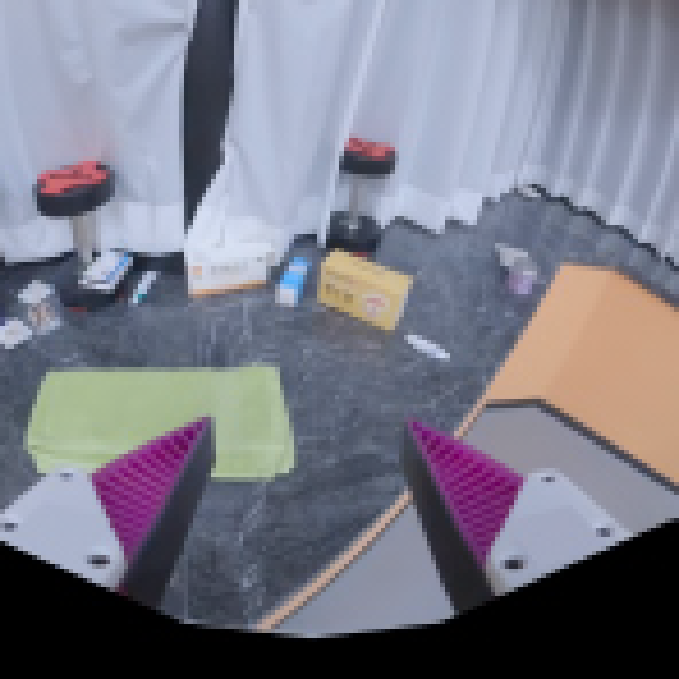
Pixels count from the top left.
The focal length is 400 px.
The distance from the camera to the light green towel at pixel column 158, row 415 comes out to 21.2 inches.
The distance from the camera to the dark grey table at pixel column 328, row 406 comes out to 25.4 inches.
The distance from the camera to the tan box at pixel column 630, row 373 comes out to 55.2 inches.
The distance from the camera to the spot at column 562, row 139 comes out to 60.1 inches.
